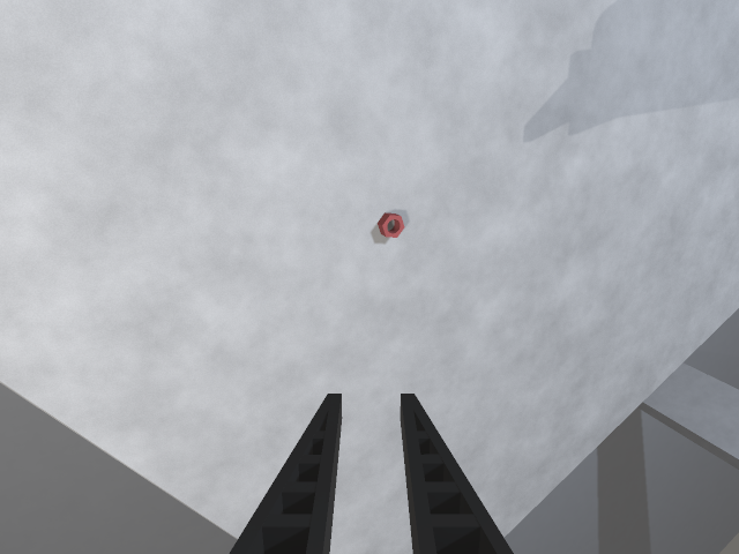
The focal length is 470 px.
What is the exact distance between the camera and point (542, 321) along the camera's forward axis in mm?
537

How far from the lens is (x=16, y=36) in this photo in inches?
10.40

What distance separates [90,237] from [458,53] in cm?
31.3

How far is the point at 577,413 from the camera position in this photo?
0.631 metres

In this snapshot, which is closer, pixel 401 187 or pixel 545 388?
pixel 401 187

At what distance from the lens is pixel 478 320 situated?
1.618 feet

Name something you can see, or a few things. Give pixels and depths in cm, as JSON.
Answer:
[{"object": "nut", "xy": [396, 227], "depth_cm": 40.6}]

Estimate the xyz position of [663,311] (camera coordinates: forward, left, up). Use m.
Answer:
(0.638, -0.403, -0.047)

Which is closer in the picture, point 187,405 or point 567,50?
point 187,405

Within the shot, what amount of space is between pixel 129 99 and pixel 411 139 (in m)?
0.210

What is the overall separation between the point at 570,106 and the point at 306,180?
276 millimetres

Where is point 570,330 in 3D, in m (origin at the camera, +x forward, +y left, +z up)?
(0.566, -0.245, -0.065)

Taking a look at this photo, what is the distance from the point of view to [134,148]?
0.307 meters

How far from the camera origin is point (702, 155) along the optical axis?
564mm

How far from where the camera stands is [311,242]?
38.2cm

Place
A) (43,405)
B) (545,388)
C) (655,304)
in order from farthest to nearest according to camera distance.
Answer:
(655,304), (545,388), (43,405)

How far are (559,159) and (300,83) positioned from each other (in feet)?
0.902

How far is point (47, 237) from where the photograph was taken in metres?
0.302
